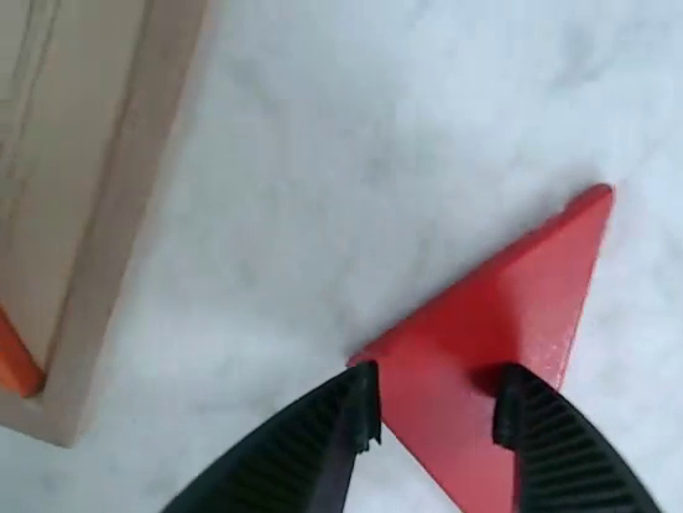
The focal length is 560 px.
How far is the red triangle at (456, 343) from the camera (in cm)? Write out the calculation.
Actual size ≈ 4.3 cm
Endpoints: (396, 325), (564, 375)
Size in pixels = √((564 − 396)² + (375 − 325)²) = 175 px
Depth = focal length × actual size ÷ size in pixels = 560 × 4.3 ÷ 175 = 13.8 cm
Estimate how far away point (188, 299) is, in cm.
13.4
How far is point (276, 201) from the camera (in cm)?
12.6
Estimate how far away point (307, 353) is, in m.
0.139
